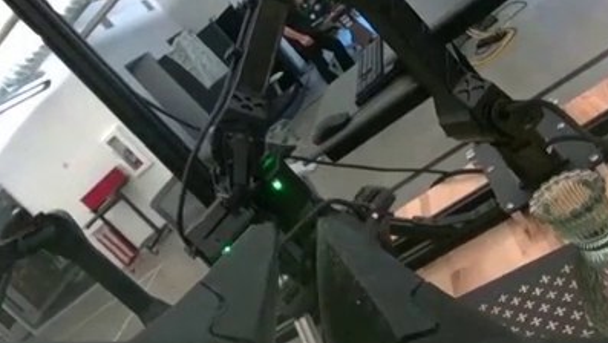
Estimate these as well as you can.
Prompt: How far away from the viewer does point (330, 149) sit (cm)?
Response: 126.9cm

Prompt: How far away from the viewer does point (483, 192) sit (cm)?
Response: 72.8cm

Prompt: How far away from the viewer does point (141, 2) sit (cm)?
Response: 494.9cm

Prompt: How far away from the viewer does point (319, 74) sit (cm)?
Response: 467.1cm

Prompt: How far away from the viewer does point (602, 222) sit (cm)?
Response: 26.7cm

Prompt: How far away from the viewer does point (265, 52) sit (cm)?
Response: 52.0cm

